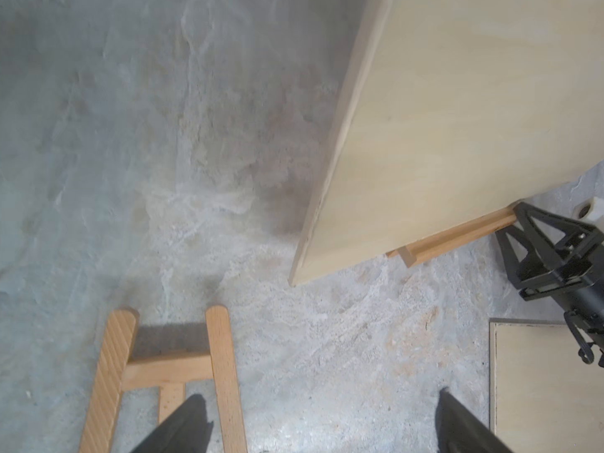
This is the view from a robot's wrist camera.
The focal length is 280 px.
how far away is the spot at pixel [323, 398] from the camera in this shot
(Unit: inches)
11.1 inches
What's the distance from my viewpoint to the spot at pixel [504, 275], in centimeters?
38.3 centimeters
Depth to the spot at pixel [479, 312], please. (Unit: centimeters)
36.1 centimeters
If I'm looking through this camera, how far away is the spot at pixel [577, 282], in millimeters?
282 millimeters
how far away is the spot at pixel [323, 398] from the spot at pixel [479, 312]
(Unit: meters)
0.243 meters
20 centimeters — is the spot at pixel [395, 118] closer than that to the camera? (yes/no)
Yes
